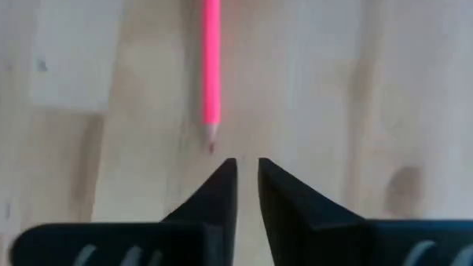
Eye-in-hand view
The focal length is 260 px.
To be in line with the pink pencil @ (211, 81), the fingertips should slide 1.8 centimetres to the left.
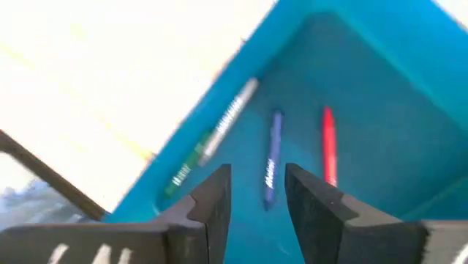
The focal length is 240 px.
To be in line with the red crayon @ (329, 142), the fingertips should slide 5.9 centimetres to the right.
